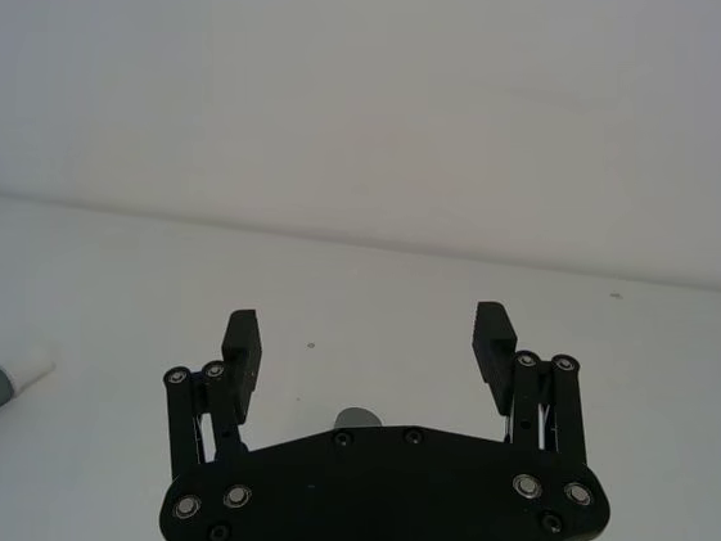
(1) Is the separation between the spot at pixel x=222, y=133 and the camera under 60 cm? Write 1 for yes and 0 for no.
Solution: 1
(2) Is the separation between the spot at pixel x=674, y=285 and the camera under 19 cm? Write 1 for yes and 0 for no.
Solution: 0
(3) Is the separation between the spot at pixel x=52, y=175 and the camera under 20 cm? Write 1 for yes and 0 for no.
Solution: 0
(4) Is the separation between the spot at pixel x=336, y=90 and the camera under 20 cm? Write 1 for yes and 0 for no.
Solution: 0
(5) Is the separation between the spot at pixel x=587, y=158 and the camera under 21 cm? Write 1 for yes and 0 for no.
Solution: 0
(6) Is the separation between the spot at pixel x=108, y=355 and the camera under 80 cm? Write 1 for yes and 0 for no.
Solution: 1
